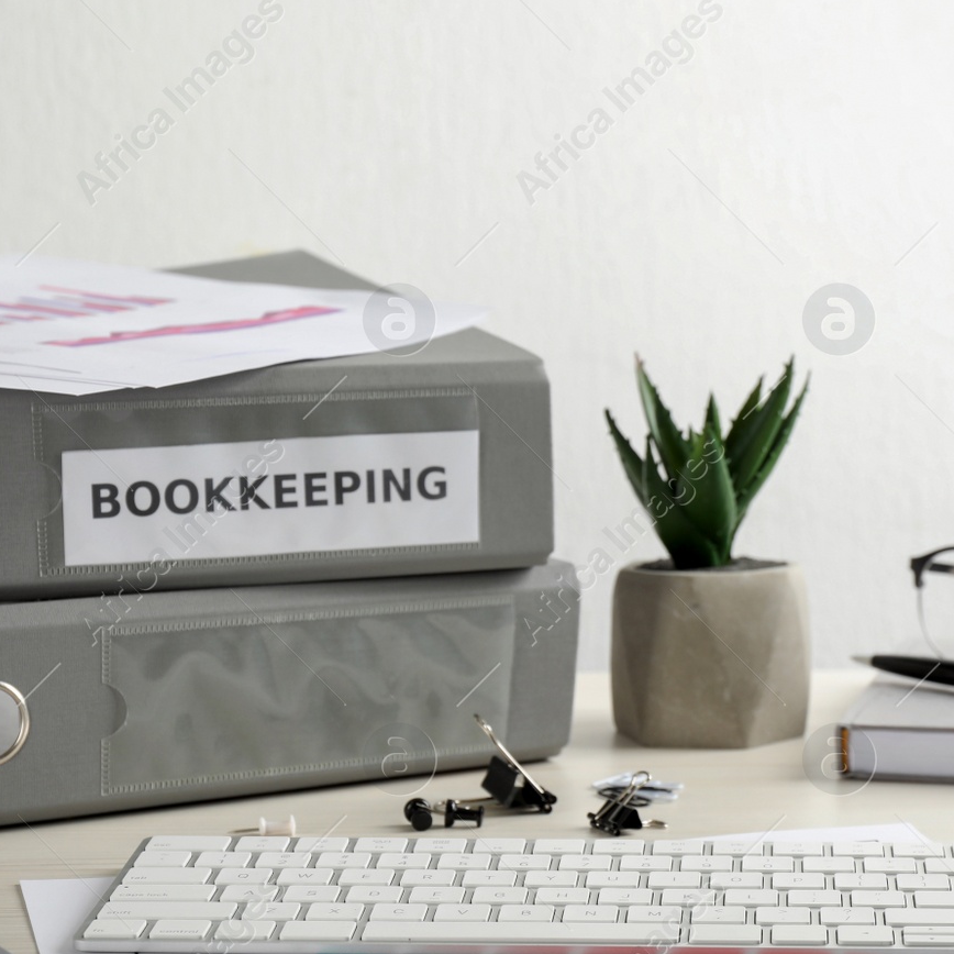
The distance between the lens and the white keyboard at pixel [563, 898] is 68.2 centimeters.
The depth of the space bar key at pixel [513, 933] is 65.9 centimeters.
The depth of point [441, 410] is 84.3 centimeters.
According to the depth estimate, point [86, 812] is 79.7 centimeters from the camera.
